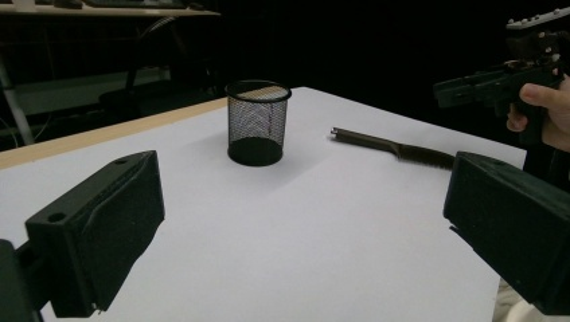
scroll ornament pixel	No scroll ornament in this image
distance from camera to the comb	47.8 centimeters
depth of point x=424, y=189	39.6 centimeters
point x=530, y=42 to point x=408, y=271 dist	32.2 centimeters
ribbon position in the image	No ribbon visible
